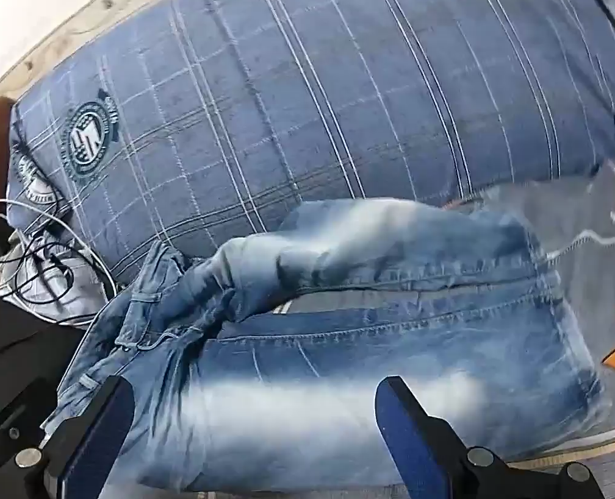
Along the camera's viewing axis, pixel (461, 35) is forty-three centimetres out.
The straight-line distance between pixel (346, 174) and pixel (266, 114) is fourteen centimetres.
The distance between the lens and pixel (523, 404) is twenty-three centimetres.
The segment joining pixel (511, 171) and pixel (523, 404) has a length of thirty-five centimetres.
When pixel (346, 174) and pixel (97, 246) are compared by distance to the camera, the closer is pixel (346, 174).
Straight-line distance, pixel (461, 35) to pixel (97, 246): sixty-eight centimetres.
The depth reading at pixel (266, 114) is fifty centimetres.
